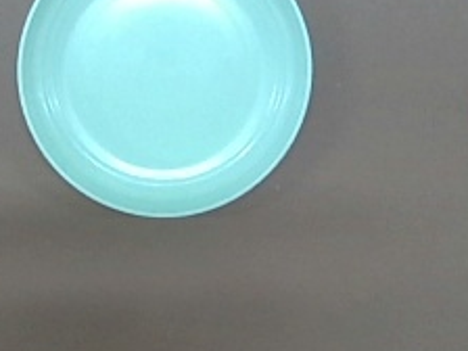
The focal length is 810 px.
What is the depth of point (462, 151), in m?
0.573
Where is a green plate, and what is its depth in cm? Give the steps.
Position in the image: (164, 59)
Edge pixels: (17, 69), (310, 69)
Apparent size = 310 − 17 = 293 px
Actual size ≈ 19.5 cm
Distance = focal length × actual size ÷ apparent size = 810 × 19.5 ÷ 293 = 53.9 cm
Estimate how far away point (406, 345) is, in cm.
59.4
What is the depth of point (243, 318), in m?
0.591
